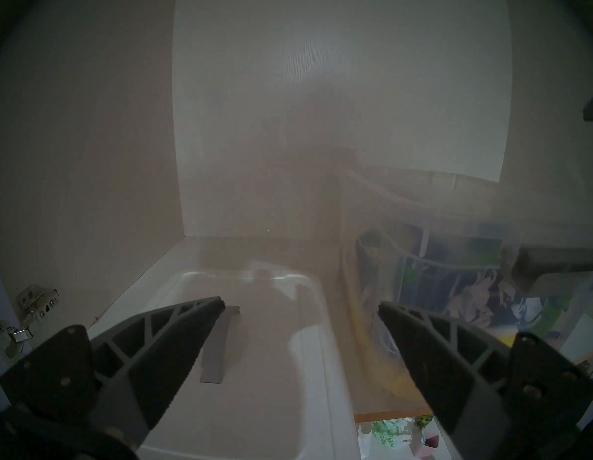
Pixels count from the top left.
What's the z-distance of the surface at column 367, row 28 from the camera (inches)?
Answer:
About 20.7 inches
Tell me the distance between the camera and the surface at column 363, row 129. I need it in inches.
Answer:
About 24.0 inches
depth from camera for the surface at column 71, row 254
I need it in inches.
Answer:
About 11.6 inches
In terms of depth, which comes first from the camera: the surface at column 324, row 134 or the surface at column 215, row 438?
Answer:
The surface at column 215, row 438
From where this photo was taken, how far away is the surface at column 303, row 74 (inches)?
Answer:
About 22.1 inches
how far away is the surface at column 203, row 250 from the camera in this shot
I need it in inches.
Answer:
About 23.9 inches
